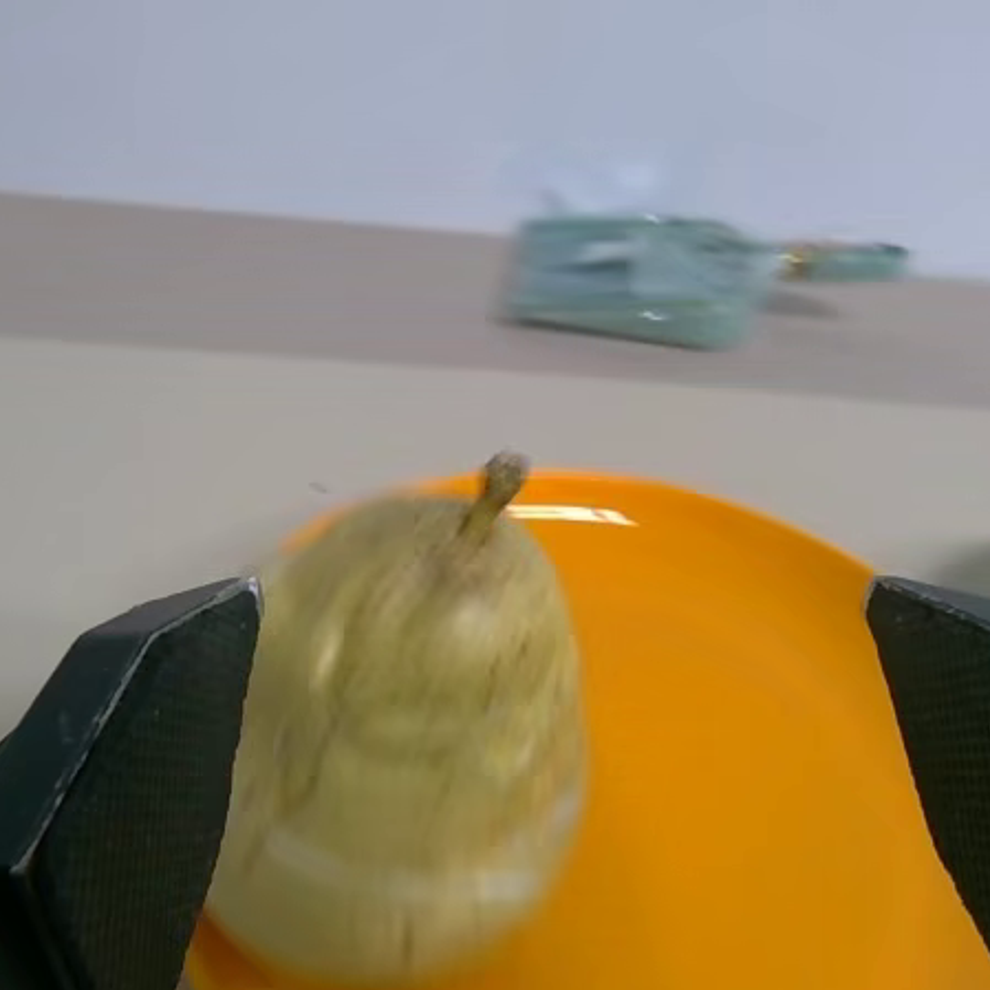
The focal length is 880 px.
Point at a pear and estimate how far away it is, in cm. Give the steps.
Pixel: (409, 726)
Edge pixels: (371, 985), (457, 496)
Apparent size = sqrt((457 - 371)^2 + (985 - 496)^2) = 497 px
Physical size: about 7.4 cm
Depth = focal length * physical size / apparent size = 880 * 7.4 / 497 = 13.1 cm
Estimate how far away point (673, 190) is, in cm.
52.7
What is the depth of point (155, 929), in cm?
7.1
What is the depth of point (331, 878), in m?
0.124
